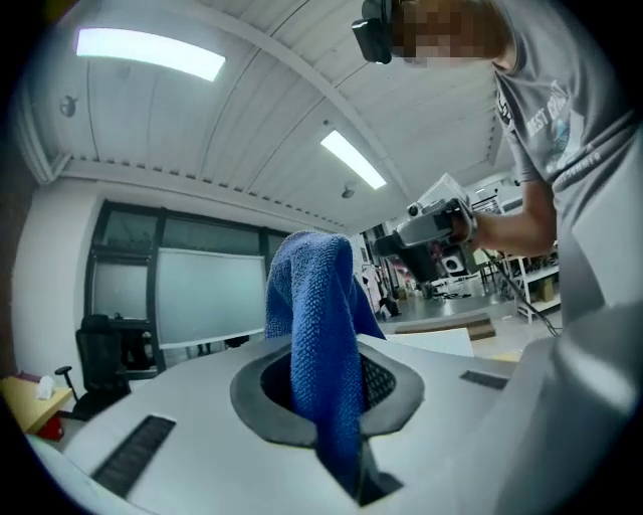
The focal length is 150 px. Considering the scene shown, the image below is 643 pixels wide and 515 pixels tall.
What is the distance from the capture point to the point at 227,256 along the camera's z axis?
2.23 m

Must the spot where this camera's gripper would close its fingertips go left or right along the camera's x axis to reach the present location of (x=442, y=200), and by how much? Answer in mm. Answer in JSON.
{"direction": "right", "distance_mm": 172}

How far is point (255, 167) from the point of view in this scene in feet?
5.92

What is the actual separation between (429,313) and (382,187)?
330.6cm

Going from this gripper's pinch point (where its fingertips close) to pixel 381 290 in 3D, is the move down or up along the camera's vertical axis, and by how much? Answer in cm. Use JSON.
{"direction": "down", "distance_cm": 87.2}

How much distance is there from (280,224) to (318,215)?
0.97m

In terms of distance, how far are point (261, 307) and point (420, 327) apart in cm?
310.0

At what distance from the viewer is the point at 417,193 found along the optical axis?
3027 mm

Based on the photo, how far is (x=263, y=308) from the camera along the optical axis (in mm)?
2419

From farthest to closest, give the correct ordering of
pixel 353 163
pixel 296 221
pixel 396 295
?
pixel 396 295 → pixel 296 221 → pixel 353 163

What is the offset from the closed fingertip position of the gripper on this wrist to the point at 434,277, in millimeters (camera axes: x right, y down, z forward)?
(164, -22, 97)

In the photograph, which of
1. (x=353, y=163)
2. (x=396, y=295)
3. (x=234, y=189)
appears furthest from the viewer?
(x=396, y=295)

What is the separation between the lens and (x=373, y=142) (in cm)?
150.3

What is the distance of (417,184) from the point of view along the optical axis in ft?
8.87

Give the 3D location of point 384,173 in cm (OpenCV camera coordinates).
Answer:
(103.3, -144.4, 233.3)

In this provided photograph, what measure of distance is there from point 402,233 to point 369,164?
6.163 feet

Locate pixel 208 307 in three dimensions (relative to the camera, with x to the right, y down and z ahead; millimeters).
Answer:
(-1648, 716, 1800)

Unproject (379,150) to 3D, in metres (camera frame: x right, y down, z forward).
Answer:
(0.691, -1.347, 1.627)

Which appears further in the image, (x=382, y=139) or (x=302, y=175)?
(x=302, y=175)

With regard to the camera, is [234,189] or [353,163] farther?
[234,189]

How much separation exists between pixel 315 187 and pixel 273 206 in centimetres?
84.3

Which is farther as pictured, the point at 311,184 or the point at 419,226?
the point at 311,184

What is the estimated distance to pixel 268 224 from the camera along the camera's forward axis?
2794 millimetres

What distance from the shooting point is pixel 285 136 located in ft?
4.81

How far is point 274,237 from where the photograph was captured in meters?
3.08

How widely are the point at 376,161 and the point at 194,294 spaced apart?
330.6cm

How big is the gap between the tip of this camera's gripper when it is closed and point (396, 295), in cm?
769.5
